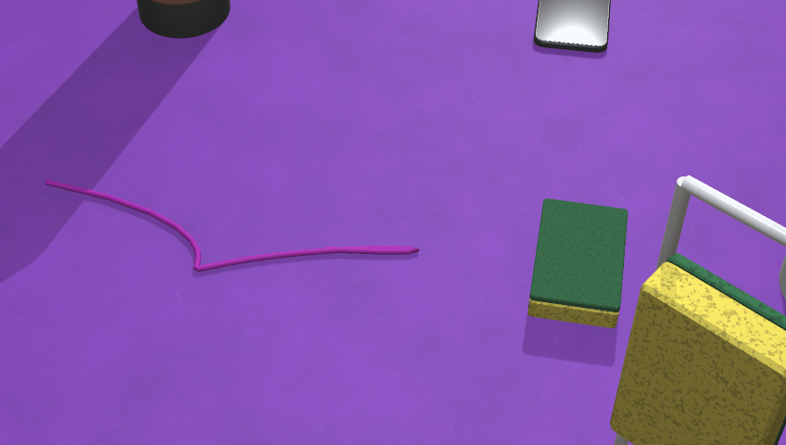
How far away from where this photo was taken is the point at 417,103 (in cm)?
113.6

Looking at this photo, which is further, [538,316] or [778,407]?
[538,316]

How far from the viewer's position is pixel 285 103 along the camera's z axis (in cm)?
113.6

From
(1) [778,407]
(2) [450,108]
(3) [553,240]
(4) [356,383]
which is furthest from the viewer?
(2) [450,108]

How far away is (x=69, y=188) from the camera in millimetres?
1058

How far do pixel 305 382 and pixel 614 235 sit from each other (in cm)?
26.9

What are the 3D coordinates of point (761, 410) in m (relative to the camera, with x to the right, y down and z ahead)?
(0.154, 0.079, 0.530)

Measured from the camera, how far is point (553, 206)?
3.328 ft

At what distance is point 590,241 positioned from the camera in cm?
98.9

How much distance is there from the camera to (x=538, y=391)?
3.034ft

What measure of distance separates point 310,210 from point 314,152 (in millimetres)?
69

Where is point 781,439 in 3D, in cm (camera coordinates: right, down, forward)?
(27.6, 15.4, 89.7)

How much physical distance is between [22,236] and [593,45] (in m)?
0.540

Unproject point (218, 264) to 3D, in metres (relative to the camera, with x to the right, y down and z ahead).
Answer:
(-0.138, 0.033, 1.001)

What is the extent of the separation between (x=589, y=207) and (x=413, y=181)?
152 mm

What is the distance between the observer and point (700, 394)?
552 millimetres

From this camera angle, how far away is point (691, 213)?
3.429 ft

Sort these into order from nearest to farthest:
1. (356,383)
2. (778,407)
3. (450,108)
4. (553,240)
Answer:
(778,407) → (356,383) → (553,240) → (450,108)

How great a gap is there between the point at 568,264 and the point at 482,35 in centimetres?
31.4

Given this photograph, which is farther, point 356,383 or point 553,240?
point 553,240

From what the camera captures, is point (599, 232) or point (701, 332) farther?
point (599, 232)

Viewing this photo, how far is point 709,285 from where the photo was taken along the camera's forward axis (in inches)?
21.23

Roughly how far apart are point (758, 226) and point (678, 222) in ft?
0.132
